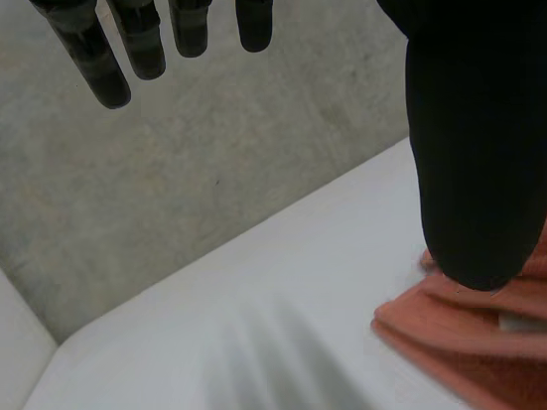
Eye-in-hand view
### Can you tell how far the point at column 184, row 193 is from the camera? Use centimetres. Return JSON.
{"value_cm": 65.6}

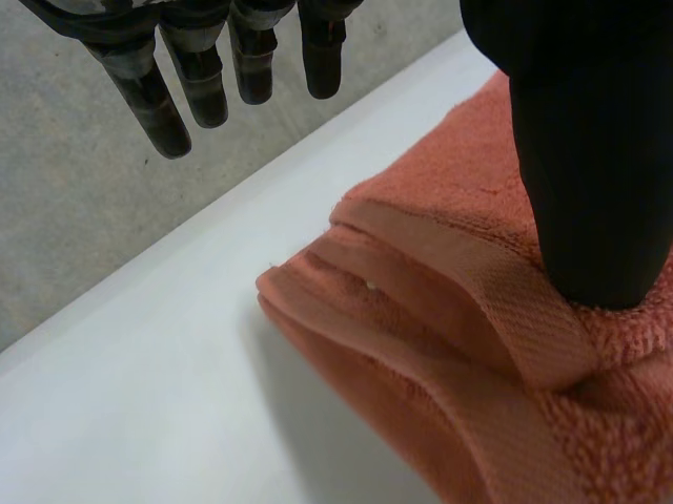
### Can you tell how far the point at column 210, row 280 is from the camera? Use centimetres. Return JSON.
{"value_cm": 34.3}

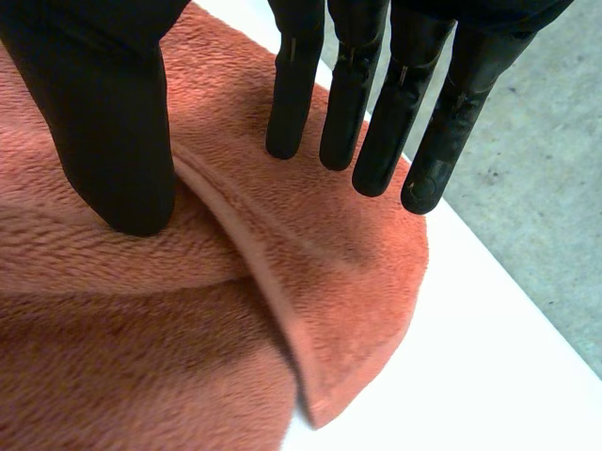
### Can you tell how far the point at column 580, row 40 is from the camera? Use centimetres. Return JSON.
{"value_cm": 46.7}

